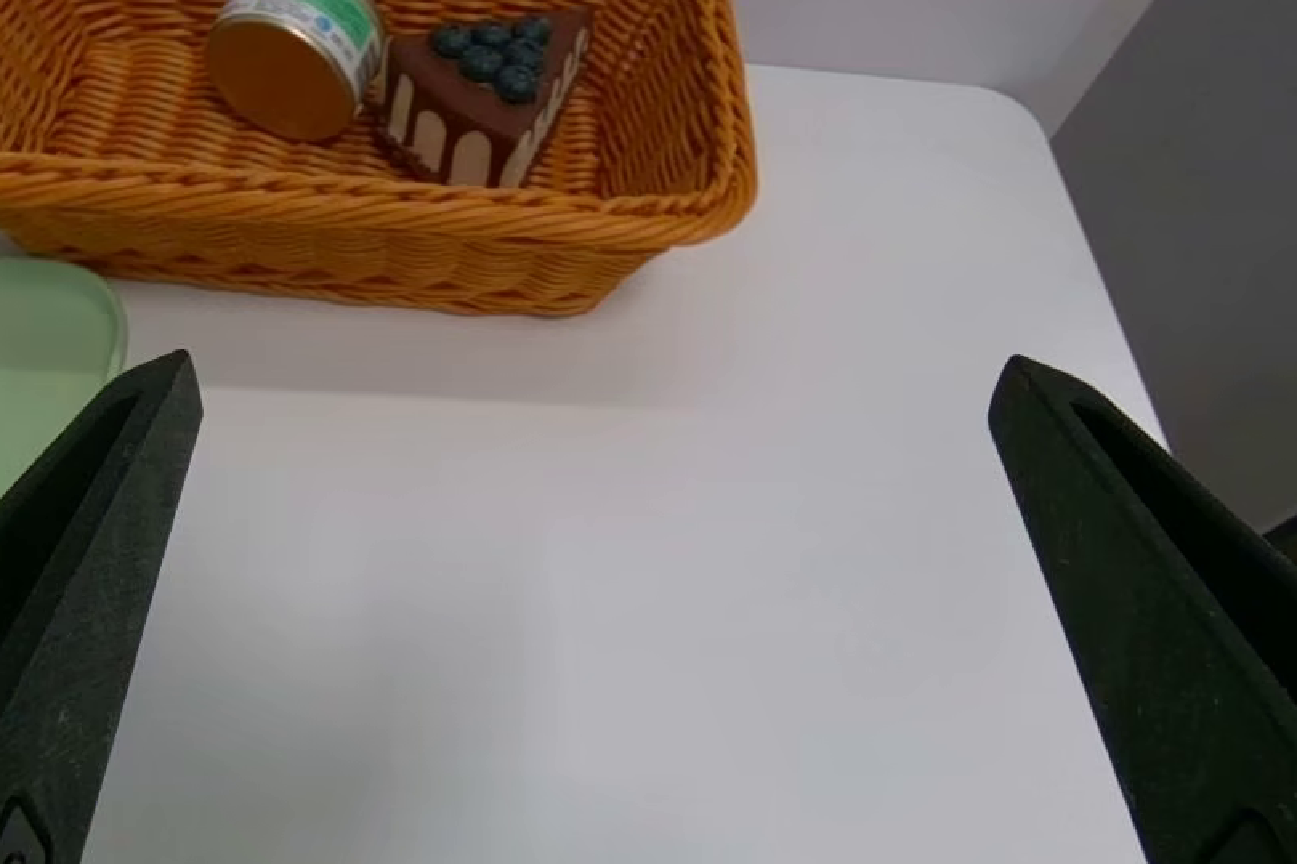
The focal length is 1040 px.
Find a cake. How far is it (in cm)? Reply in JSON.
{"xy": [473, 79], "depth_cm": 38.5}
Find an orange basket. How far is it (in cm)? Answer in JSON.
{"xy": [18, 98], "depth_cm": 39.9}
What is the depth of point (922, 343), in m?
0.427
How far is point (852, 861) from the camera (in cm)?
31.3
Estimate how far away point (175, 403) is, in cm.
11.1
